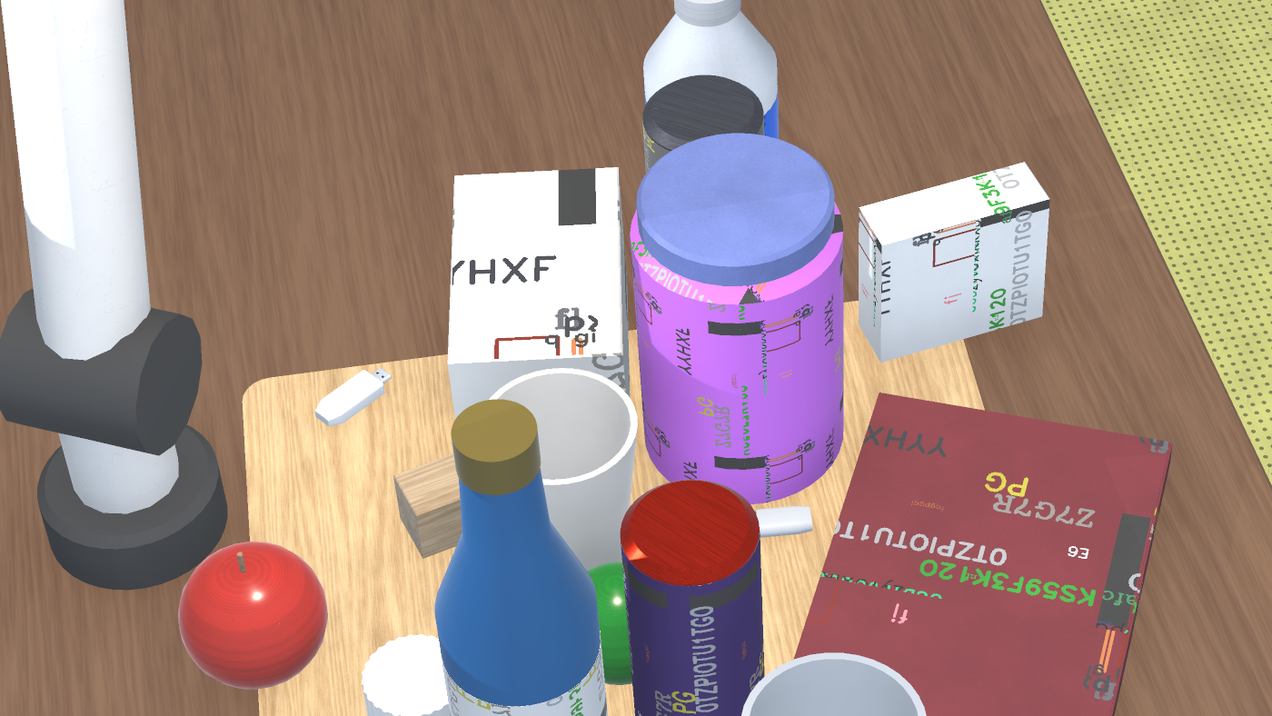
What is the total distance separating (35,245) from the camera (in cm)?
118.8

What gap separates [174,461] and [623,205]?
283mm

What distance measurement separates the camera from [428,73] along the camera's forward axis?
1.524 meters

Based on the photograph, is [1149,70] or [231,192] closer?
[231,192]

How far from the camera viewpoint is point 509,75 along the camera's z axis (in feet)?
4.983

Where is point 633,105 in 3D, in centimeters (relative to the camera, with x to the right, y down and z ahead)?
(-0.1, -12.8, 149.7)

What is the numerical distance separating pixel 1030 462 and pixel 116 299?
15.81 inches

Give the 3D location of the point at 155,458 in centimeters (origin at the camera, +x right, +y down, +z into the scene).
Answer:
(-20.5, 4.3, 125.8)

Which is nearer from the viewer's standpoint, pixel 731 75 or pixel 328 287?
pixel 731 75

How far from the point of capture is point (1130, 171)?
2.752m

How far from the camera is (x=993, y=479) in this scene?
1286 millimetres

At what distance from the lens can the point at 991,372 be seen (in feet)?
4.433

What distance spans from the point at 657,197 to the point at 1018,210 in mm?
188

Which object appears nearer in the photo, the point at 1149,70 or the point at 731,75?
the point at 731,75

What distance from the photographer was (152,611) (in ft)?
4.185

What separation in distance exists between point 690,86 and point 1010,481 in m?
0.223

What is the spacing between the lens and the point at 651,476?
51.79 inches

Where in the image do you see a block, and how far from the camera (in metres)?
(431, 505), 1.271 metres
